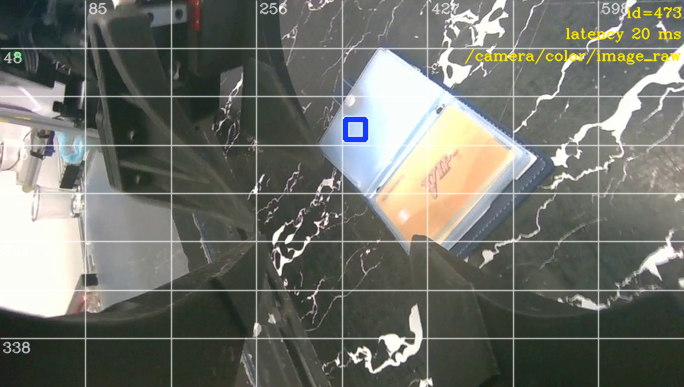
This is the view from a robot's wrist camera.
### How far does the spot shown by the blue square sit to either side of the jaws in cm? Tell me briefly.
Looks like 1.3 cm to the right.

